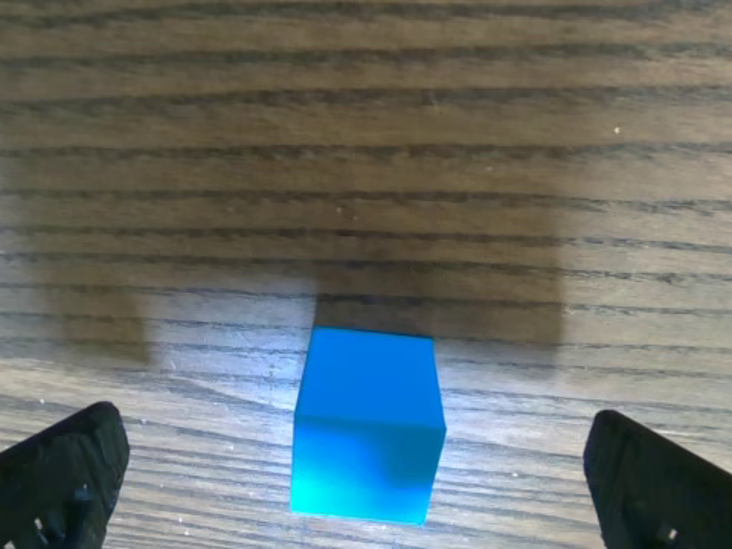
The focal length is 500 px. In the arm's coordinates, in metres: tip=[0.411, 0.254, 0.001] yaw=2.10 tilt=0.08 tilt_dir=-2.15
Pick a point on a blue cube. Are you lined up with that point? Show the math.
Blue cube: pixel (368, 424)
Spot straight below the gripper: (354, 433)
Error right in the picture ≈ 0.002 m
Error up in the picture ≈ 0.012 m
Picture right, in the arm's axes = (cos(yaw), sin(yaw)) = (cos(2.10), sin(2.10)) = (-0.505, 0.863)
Picture up, in the arm's axes = (-sin(yaw), cos(yaw)) = (-0.863, -0.505)
Move = error right × picture right + error up × picture up = 0.002 × (-0.505, 0.863) + 0.012 × (-0.863, -0.505) = (-0.011, -0.004) m
Goal = tip + move = (0.411, 0.254) + (-0.011, -0.004) = (0.400, 0.250) m
Length of the move = √((-0.011)² + (-0.004)²) = 0.012 m
Lined up (within 0.02 m)? 0.012 < 0.02, so yes
